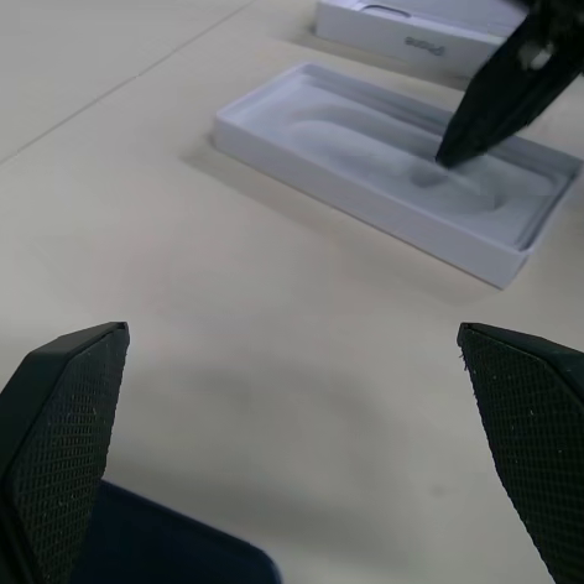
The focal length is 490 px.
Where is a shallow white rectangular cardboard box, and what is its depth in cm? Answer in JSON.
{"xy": [342, 139], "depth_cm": 27.1}
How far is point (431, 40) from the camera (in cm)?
32.7
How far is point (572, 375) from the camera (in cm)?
7.1
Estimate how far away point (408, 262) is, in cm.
21.1
